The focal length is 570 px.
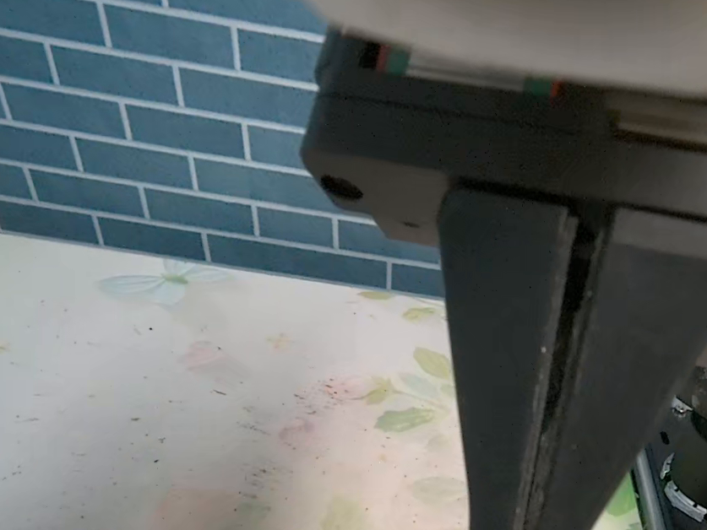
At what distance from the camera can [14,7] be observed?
671mm

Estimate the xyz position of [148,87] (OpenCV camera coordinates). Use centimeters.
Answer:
(-18.5, -15.2, 66.5)

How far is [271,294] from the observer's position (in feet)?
2.010

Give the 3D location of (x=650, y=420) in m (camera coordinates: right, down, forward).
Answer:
(0.043, 0.021, 0.073)

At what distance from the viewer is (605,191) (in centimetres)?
7.6

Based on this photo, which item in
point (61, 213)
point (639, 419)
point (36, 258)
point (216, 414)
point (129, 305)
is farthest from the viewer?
point (61, 213)

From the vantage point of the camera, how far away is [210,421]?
0.447 metres

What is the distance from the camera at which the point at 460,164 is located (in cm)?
8.6

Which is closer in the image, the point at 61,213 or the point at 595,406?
the point at 595,406

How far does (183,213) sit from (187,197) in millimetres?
19

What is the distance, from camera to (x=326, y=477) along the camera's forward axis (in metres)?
0.396

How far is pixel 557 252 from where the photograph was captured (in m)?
0.080

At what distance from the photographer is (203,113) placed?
0.660m

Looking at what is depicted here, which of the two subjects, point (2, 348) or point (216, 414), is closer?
point (216, 414)

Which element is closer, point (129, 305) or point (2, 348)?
point (2, 348)

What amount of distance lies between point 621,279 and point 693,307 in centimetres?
1.1

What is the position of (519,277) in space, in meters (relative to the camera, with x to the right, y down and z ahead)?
(0.025, 0.002, 0.083)

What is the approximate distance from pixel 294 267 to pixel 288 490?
1.132ft

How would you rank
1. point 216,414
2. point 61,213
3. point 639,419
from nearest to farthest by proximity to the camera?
point 639,419 < point 216,414 < point 61,213

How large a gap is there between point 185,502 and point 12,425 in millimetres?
143

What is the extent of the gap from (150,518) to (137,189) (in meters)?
0.415

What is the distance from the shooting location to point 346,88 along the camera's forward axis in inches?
3.80

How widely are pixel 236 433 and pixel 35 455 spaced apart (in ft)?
0.396
